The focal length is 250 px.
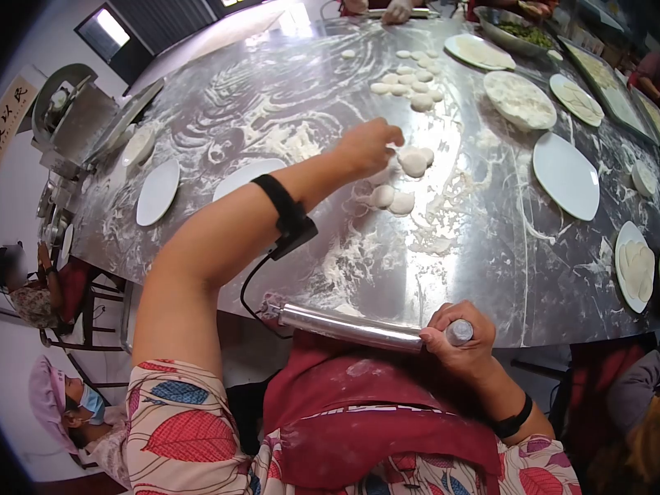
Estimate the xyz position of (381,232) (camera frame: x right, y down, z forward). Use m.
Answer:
(0.080, -0.024, 0.388)

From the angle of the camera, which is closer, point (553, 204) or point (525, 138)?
point (553, 204)

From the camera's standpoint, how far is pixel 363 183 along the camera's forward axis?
419 millimetres

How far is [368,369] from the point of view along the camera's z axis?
0.347 meters

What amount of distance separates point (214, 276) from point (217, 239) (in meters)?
0.033

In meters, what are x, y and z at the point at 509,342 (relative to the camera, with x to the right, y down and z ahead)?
(0.272, 0.144, 0.293)

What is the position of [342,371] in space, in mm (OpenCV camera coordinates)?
(18, 196, 366)

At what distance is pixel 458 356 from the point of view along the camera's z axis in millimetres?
227

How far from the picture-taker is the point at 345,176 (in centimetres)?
28.9

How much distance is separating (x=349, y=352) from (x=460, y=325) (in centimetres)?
21.8

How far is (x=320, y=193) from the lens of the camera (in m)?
0.276

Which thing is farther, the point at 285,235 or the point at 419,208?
the point at 419,208

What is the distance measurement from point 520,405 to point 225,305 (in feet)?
1.640

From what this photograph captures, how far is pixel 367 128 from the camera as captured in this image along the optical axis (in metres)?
0.313

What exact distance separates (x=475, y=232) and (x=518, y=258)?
9.0 centimetres

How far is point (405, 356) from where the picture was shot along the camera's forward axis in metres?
0.389

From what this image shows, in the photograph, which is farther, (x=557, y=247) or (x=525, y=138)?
(x=525, y=138)

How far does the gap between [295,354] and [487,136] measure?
56.7cm

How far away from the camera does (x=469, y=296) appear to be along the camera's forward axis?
13.00 inches

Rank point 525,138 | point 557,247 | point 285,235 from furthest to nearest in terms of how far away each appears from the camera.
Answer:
1. point 525,138
2. point 557,247
3. point 285,235

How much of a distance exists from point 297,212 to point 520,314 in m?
0.362

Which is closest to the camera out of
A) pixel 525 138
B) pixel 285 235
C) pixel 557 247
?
pixel 285 235

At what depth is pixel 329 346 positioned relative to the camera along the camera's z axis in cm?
40.8
